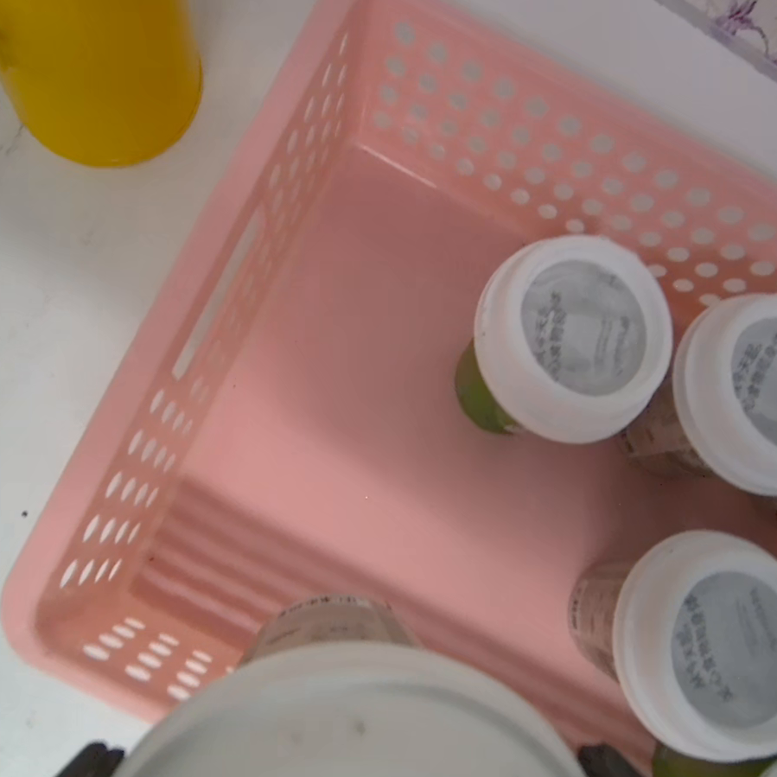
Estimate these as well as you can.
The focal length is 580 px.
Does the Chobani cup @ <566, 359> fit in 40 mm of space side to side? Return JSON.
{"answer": false}
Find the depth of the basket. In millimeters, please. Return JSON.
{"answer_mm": 268}
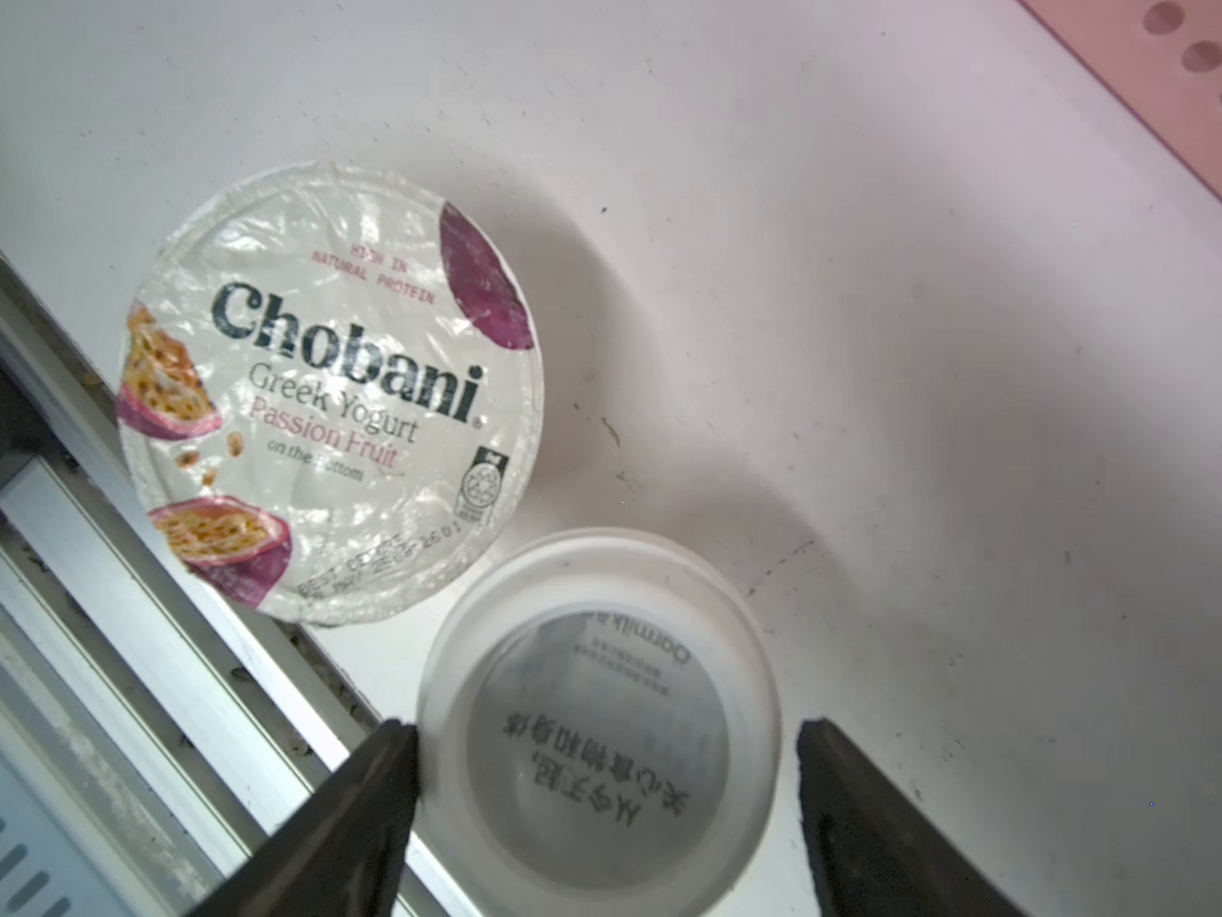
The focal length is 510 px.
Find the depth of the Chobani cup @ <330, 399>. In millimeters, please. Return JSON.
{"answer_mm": 115}
